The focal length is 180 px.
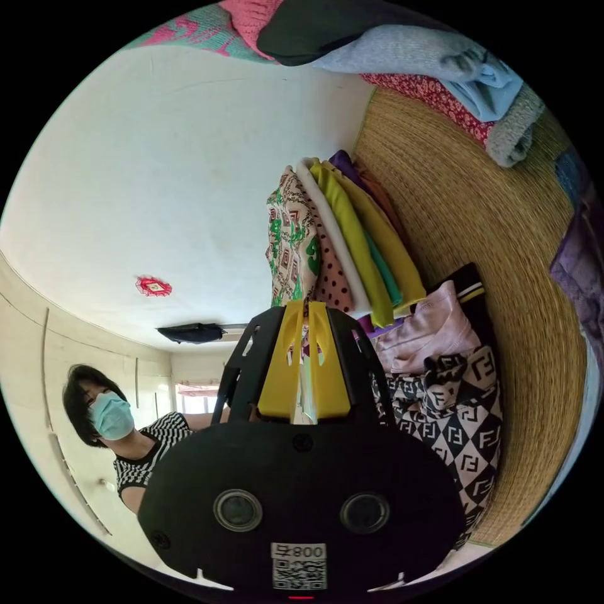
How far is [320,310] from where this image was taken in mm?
110

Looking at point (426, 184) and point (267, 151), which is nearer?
point (426, 184)

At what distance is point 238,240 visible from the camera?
83.4 centimetres

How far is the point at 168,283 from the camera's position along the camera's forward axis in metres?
1.057

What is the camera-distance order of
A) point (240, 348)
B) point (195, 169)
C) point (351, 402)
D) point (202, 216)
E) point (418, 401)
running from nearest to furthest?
point (351, 402) < point (240, 348) < point (418, 401) < point (195, 169) < point (202, 216)

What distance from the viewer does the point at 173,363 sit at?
3.368 meters

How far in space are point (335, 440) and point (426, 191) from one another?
1.461 feet

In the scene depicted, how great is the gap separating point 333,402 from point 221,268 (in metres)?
1.140

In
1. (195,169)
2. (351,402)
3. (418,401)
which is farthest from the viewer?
(195,169)

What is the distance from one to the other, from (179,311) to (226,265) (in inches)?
38.53

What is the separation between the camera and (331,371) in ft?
0.241

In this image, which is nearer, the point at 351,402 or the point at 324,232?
the point at 351,402

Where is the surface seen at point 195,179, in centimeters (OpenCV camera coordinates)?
(-39.7, -46.6, 47.5)

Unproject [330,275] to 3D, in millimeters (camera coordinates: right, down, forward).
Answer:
(41, -47, 265)

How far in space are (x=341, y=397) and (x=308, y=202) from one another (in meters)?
0.358

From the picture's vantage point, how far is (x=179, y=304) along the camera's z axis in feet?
4.558

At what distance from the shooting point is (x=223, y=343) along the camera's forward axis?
3.182 meters

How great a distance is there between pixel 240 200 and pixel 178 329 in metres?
1.973

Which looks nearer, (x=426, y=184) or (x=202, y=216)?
(x=426, y=184)

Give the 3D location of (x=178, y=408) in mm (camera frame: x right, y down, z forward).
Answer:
(-3035, 2458, 3195)

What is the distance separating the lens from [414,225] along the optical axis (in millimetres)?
321

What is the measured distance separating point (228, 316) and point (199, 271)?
0.888 meters

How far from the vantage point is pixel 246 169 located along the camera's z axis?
49.5 cm
